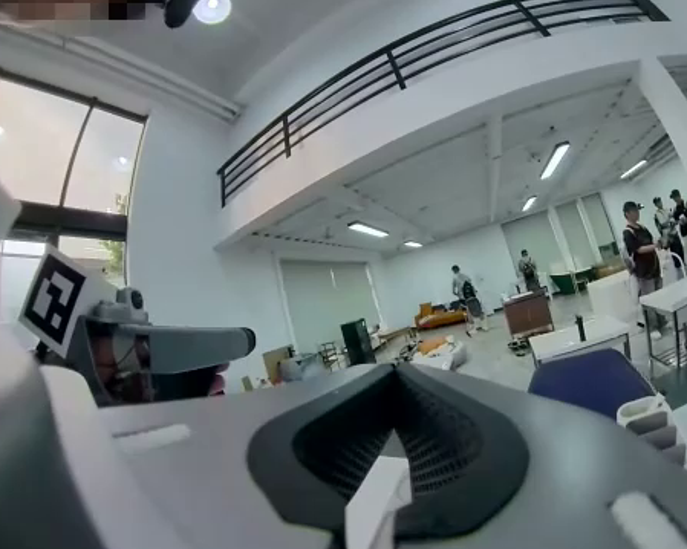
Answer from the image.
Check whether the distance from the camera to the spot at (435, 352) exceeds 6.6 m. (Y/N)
N
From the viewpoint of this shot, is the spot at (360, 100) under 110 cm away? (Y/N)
N
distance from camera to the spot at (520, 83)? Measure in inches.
about 39.0 in
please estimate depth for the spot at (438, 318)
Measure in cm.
about 551.3 cm
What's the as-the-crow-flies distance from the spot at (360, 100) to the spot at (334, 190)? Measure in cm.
about 100.9 cm
